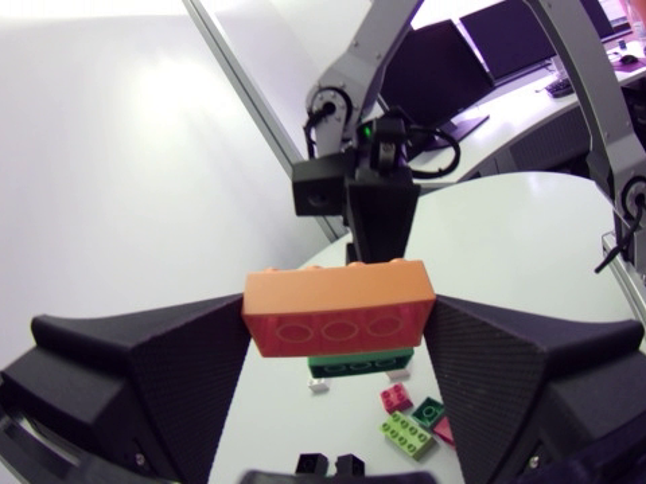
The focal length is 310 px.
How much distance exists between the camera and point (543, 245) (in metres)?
0.405

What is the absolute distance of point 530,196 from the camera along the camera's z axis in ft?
1.745

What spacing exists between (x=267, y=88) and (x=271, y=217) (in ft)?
2.271

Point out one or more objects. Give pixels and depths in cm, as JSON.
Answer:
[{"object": "orange brick", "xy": [339, 312], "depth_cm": 10.1}]

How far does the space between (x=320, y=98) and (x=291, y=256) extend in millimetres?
902

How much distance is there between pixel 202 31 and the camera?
30.57 inches

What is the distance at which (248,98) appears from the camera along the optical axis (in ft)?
2.843

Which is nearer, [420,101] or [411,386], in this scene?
[411,386]

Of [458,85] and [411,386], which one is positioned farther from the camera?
[458,85]

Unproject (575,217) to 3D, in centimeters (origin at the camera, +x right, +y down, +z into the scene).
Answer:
(43.3, -3.3, 39.3)

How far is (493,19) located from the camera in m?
1.004

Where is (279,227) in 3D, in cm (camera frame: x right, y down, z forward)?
(-16.6, -5.2, 115.1)

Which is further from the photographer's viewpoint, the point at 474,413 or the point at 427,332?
the point at 427,332

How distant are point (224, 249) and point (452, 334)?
2.975 feet

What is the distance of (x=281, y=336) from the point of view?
107 millimetres

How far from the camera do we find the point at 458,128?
1.302 m

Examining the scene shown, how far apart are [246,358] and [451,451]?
1.693ft

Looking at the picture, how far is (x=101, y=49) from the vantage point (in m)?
0.666
